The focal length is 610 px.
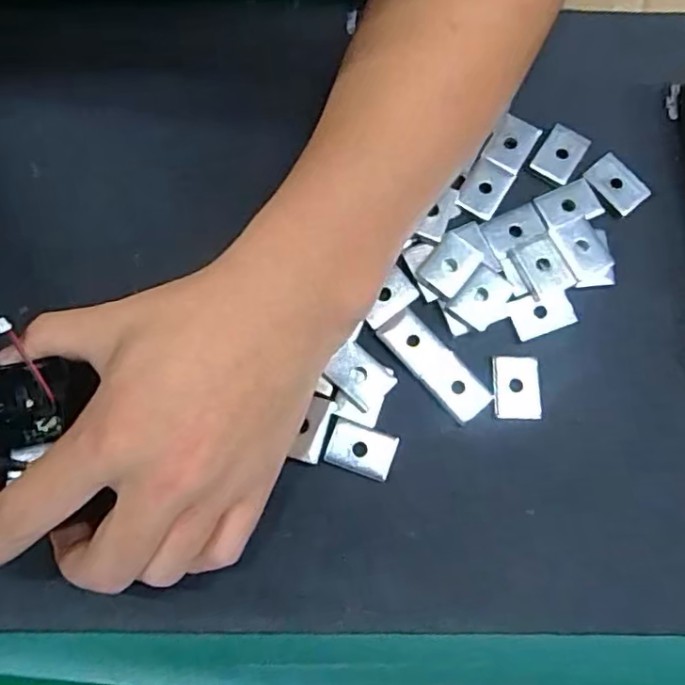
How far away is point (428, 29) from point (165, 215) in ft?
0.481

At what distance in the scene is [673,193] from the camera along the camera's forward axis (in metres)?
0.300

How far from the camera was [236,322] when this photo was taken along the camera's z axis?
215 millimetres

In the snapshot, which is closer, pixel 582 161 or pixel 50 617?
pixel 50 617

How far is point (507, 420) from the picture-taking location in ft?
0.877

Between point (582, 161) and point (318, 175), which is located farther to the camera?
point (582, 161)

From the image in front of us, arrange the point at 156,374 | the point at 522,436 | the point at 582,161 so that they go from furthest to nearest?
1. the point at 582,161
2. the point at 522,436
3. the point at 156,374

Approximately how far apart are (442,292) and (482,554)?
11.4 centimetres

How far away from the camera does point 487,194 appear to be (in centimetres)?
29.0

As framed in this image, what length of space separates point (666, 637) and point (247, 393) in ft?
0.647

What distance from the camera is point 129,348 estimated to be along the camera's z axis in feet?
0.706

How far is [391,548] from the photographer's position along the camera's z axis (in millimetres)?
255

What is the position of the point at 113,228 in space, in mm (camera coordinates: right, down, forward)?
(-110, -55, 293)

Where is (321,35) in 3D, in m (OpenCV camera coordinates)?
(-0.011, -0.163, 0.326)

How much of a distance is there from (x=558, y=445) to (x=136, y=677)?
19.8 centimetres

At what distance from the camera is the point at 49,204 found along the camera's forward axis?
0.296 metres

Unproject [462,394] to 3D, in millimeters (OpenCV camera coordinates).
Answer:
(52, 23, 267)

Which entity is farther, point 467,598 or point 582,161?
point 582,161

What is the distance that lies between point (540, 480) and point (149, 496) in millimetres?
161

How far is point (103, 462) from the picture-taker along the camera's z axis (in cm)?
20.0

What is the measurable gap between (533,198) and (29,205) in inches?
9.53

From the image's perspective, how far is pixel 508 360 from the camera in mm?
272

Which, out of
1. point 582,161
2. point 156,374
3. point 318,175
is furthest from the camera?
point 582,161
